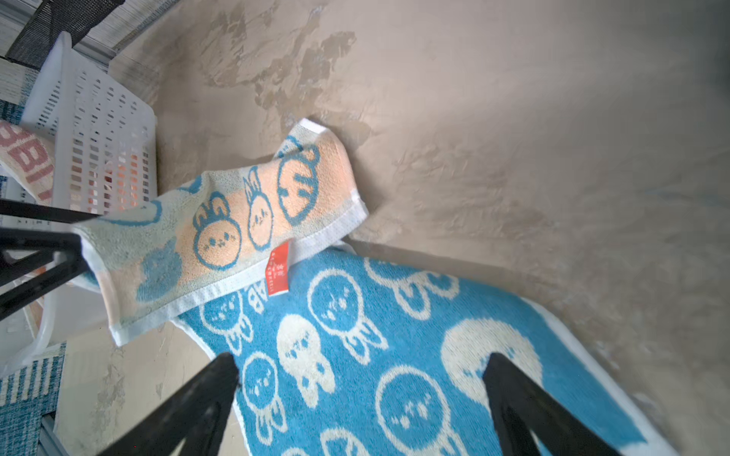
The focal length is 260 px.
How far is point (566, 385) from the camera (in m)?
0.119
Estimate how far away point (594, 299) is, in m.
0.128
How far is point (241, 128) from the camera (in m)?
0.289
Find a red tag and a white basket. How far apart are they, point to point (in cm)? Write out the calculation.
Red tag: at (277, 268), depth ~ 20.1 cm
White basket: at (82, 110), depth ~ 30.4 cm
Difference in the image plane ~ 31.0 cm
Depth difference = 30.4 - 20.1 = 10.3 cm
Total distance = sqrt(difference in the image plane**2 + depth difference**2) = sqrt(31.0**2 + 10.3**2) = 32.7 cm
